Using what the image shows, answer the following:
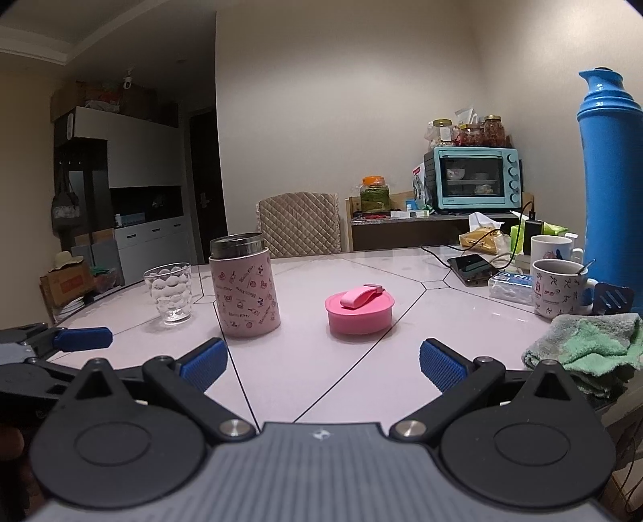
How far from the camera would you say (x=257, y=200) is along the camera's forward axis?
1.582 meters

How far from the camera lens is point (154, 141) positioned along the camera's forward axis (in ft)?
7.896

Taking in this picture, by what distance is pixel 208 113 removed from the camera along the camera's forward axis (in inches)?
109.98

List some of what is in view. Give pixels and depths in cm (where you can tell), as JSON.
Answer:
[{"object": "tall blue plastic thermos flask", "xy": [611, 193]}, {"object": "teal toaster oven", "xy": [476, 181], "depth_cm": 117.8}]

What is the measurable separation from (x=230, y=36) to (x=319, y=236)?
54.76 inches

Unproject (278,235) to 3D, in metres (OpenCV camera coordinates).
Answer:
(-0.221, -0.184, 1.450)

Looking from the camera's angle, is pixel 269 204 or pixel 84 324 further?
pixel 269 204

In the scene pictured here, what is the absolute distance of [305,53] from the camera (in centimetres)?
134.1

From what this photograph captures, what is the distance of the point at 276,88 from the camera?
55.65 inches

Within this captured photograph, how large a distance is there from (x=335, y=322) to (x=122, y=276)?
94.27 inches

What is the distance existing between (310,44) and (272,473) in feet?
6.029

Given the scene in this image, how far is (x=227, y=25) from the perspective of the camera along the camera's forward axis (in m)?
1.328

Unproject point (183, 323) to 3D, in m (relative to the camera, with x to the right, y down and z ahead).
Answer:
(-0.222, 0.079, 0.436)

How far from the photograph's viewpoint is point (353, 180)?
4.884 ft

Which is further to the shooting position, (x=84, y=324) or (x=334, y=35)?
(x=334, y=35)

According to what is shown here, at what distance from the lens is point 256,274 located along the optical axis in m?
0.361

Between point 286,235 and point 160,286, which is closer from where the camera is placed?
point 160,286

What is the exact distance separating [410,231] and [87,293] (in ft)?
7.211
